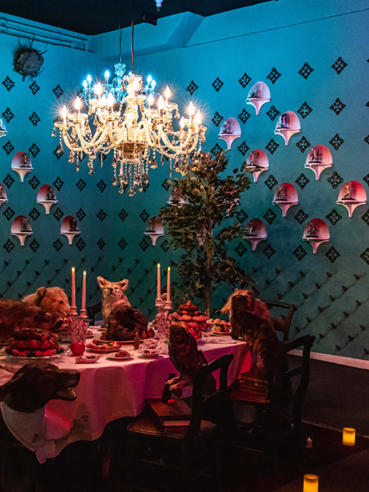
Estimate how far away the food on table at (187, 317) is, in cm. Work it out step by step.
Edges: (171, 314), (201, 334)
True size: about 25.6 cm
Size in pixels = sqrt((201 - 171)^2 + (334 - 314)^2) = 36 px
Focal length: about 620 px
Depth = focal length * true size / size in pixels = 620 * 25.6 / 36 = 440.9 cm
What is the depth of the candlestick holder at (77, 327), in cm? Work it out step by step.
Edges: (77, 315), (77, 342)
True size: about 16.3 cm
Size in pixels = 342 - 315 = 27 px
Depth = focal length * true size / size in pixels = 620 * 16.3 / 27 = 374.3 cm
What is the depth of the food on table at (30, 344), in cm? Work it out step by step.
Edges: (5, 348), (62, 348)
True size: about 31.0 cm
Size in pixels = 62 - 5 = 57 px
Depth = focal length * true size / size in pixels = 620 * 31.0 / 57 = 337.2 cm
